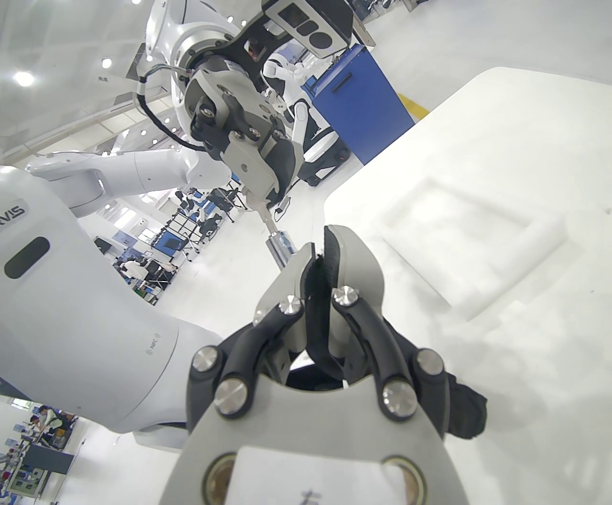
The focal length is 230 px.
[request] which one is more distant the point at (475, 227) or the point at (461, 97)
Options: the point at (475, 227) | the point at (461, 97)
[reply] the point at (461, 97)
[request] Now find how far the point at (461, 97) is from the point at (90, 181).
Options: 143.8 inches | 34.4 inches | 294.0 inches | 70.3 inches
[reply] 34.4 inches
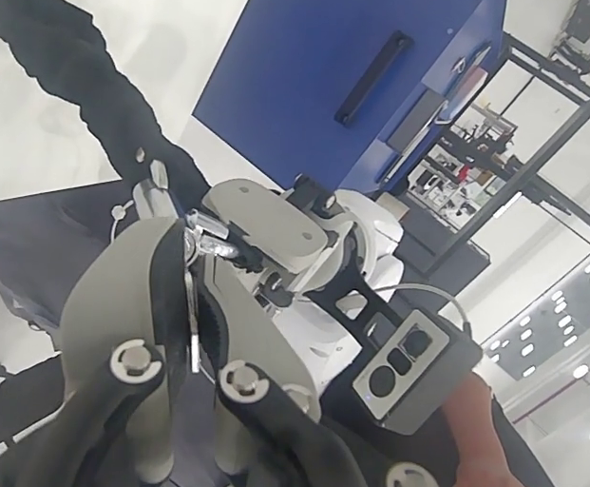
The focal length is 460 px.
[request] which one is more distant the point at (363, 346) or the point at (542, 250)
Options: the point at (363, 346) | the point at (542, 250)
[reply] the point at (542, 250)
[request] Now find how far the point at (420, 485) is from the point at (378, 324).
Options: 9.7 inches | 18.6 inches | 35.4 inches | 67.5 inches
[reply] 9.7 inches
